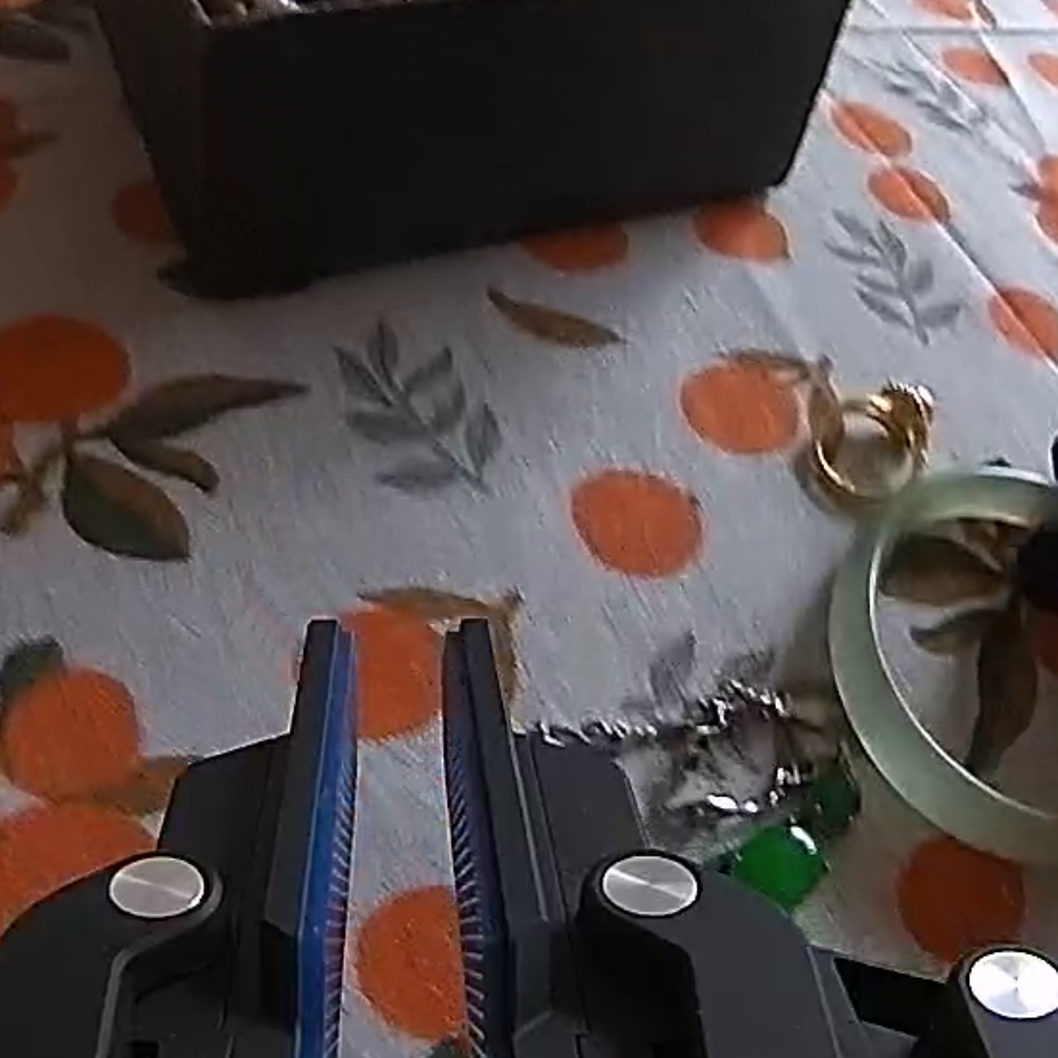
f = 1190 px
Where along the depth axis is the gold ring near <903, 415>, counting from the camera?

~19.3 centimetres.

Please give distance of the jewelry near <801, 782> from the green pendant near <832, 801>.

~0.5 centimetres.

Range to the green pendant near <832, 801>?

~14.8 centimetres.

